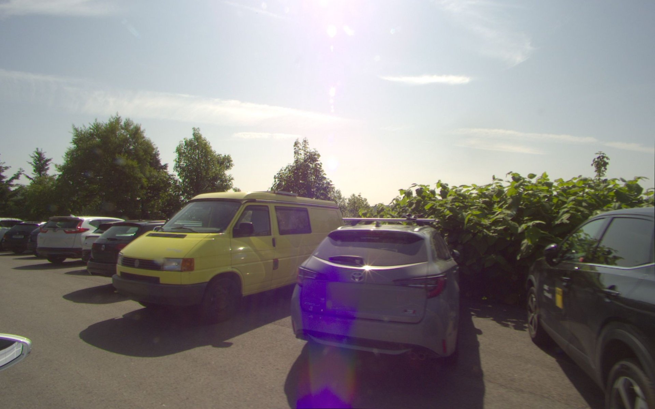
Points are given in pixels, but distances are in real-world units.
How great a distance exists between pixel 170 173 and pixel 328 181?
15.8 m

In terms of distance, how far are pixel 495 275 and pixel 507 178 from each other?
6.88 ft

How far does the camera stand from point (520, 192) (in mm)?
6798

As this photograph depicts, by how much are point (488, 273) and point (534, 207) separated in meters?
1.55

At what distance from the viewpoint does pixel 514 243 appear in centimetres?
641

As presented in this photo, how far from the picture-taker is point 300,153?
15.3 metres

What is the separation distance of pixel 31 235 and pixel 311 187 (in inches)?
468

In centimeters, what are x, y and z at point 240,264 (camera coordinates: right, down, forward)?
(-135, 81, 518)

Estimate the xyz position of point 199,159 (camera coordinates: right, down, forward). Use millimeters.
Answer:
(-9948, -3823, 25956)

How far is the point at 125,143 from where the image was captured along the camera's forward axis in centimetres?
2334

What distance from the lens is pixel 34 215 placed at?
25.1 meters

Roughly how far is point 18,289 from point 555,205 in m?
11.0

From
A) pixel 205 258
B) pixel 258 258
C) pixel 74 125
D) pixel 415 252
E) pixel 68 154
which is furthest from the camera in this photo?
pixel 68 154

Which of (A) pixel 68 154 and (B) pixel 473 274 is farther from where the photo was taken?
(A) pixel 68 154

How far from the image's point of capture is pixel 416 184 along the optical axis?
8.41 m

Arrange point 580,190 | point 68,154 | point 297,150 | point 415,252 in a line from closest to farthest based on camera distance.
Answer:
1. point 415,252
2. point 580,190
3. point 297,150
4. point 68,154

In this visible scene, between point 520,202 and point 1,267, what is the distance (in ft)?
47.3

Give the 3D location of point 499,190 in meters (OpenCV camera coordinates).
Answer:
(3.65, -0.42, 7.13)

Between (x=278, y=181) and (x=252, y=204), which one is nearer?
(x=252, y=204)

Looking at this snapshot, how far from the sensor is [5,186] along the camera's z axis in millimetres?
30960

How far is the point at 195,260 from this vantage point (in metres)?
4.53

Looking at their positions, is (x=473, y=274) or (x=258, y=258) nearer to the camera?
(x=258, y=258)

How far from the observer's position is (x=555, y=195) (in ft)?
22.3
